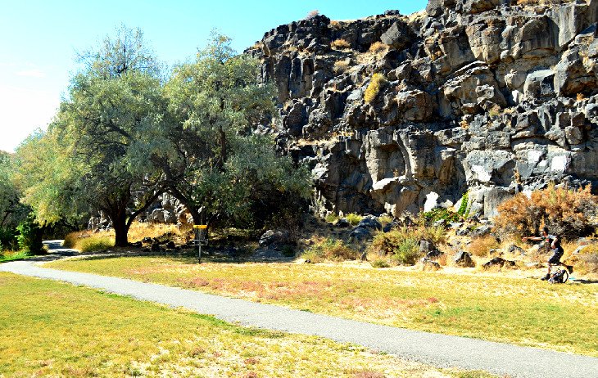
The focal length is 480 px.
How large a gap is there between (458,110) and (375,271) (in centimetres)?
1906

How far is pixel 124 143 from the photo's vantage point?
93.3ft

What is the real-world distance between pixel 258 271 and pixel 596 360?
1272 cm

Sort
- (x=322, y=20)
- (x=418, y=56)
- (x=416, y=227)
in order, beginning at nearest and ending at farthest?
(x=416, y=227)
(x=418, y=56)
(x=322, y=20)

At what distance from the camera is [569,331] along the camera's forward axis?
29.8 ft

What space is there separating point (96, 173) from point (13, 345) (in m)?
21.5

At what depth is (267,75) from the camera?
46.8 metres

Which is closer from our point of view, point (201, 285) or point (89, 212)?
point (201, 285)

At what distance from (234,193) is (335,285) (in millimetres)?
13734

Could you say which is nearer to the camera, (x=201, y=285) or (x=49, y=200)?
(x=201, y=285)

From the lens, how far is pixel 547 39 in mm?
29844

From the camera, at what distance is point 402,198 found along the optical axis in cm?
3381

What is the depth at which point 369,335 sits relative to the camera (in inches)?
354

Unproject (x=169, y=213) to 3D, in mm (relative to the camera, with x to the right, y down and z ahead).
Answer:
(-11401, 2208, 42250)

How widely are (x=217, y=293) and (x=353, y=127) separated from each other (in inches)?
990

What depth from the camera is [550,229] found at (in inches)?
751

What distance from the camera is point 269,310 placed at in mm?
11398

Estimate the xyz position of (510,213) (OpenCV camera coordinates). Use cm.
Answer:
(902, 103, 2036)

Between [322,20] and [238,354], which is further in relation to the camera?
[322,20]

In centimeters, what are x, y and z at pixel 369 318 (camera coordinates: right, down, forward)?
(157, 291, 1073)

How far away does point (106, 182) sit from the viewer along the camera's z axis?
27.4 metres

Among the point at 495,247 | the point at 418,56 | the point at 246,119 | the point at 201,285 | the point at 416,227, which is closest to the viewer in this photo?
the point at 201,285

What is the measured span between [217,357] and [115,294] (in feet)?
23.1
